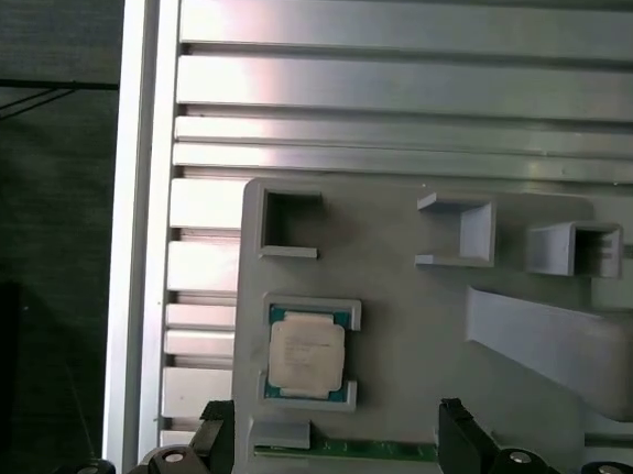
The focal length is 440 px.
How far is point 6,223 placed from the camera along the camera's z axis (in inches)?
43.81

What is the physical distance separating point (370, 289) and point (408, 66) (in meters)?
0.14

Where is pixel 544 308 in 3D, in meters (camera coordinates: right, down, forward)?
(0.094, 0.030, 0.181)

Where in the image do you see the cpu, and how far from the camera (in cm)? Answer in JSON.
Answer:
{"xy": [306, 353], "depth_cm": 25.1}

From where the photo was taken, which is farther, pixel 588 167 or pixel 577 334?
pixel 588 167

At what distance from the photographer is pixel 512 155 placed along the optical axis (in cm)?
28.0

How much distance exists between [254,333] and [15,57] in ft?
4.24

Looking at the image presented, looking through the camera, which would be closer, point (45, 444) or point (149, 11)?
point (149, 11)

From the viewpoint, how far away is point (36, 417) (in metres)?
1.08

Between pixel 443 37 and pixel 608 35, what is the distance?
0.349 ft

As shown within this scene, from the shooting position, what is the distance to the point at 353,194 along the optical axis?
0.889 feet

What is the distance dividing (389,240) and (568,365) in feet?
0.43

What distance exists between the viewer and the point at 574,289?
0.27 m

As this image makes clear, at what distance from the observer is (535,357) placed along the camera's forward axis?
18.6cm

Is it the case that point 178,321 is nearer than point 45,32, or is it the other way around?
point 178,321

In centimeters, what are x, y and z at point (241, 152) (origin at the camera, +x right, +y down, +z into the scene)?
(-4.8, -5.4, 27.9)

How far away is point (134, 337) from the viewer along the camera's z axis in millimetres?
274

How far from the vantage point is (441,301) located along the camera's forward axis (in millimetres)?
268
